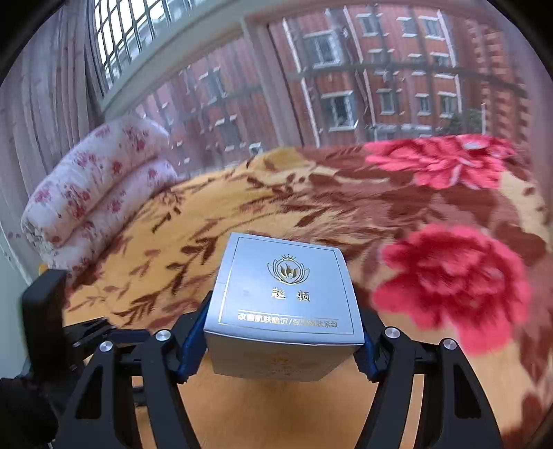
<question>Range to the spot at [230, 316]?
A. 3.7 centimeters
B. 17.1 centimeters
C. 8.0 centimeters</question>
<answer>C</answer>
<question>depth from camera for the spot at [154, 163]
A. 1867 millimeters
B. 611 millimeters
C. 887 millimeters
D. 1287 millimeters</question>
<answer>B</answer>
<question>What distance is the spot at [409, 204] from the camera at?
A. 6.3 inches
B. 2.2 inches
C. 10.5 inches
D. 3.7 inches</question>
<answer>C</answer>
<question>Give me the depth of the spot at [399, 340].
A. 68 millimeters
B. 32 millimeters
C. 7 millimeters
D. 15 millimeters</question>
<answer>A</answer>
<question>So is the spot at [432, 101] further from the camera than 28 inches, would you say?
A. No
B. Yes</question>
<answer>A</answer>
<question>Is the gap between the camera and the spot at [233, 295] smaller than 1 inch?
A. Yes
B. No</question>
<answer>B</answer>
